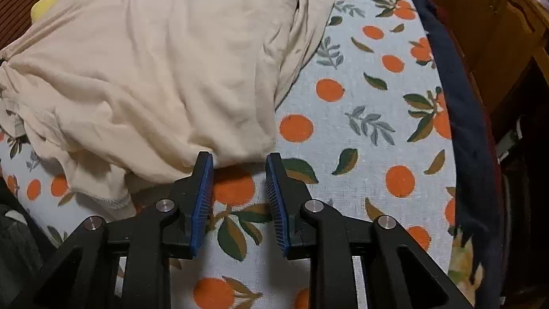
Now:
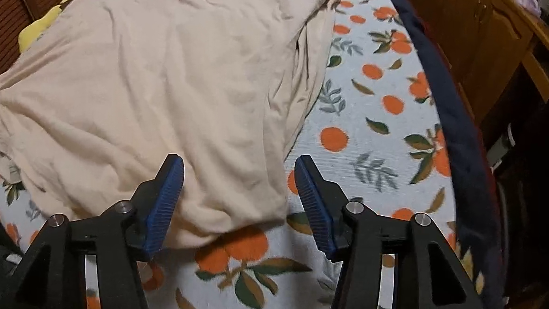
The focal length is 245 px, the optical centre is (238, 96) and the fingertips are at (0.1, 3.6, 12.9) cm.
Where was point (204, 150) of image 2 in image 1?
[197, 89]
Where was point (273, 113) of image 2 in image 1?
[267, 57]
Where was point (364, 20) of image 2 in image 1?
out of view
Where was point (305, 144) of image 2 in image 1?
[299, 94]
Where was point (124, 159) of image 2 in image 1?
[119, 94]
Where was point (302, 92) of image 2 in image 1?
[300, 44]
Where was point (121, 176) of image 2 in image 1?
[115, 111]
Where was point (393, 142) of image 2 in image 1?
[391, 99]
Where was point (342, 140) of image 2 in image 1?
[338, 92]
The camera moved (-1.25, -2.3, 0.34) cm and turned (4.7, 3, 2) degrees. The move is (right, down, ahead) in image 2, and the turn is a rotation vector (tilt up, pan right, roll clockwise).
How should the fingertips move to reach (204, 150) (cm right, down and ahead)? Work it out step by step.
Match in image 1: (197, 89)
Lens distortion: small
Without the rotation = (197, 89) rotated by (-4.7, -3, -2) degrees = (184, 111)
Disparity in y = 111 - 150 = -39 px
Pixels from centre = 111 - 96 = 15 px
Depth = (focal length · move down - pixels from centre · move ahead) / disparity = (245 · (-2.3) - 15 · 0.34) / (-39) = (-563.5 - 5.1) / (-39) = -568.6 / (-39) = 14.6 cm
Right of the camera = (x - centre x) · depth / focal length = (204 - 238) · 14.6 / 245 = -2.0 cm
Down from the camera = (y - centre y) · depth / focal length = (150 - 96) · 14.6 / 245 = 3.2 cm
Offset = (right, down, depth) - fingertips = (-2.0, 3.2, 14.6) - (0.1, 3.6, 12.9) = (-2.1, -0.4, 1.7) cm
Is that point where the fingertips would close? no
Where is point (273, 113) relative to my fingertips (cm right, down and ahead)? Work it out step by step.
Match in image 1: (267, 57)
Lens distortion: small
Without the rotation = (267, 57) rotated by (-4.7, -3, -2) degrees = (253, 77)
Disparity in y = 77 - 113 = -36 px
Pixels from centre = 77 - 96 = -19 px
Depth = (focal length · move down - pixels from centre · move ahead) / disparity = (245 · (-2.3) - (-19) · 0.34) / (-36) = (-563.5 - (-6.46)) / (-36) = -557.04 / (-36) = 15.5 cm
Right of the camera = (x - centre x) · depth / focal length = (273 - 238) · 15.5 / 245 = 2.2 cm
Down from the camera = (y - centre y) · depth / focal length = (113 - 96) · 15.5 / 245 = 1.1 cm
Offset = (right, down, depth) - fingertips = (2.2, 1.1, 15.5) - (0.1, 3.6, 12.9) = (2.1, -2.5, 2.6) cm
Is that point where the fingertips would close? no
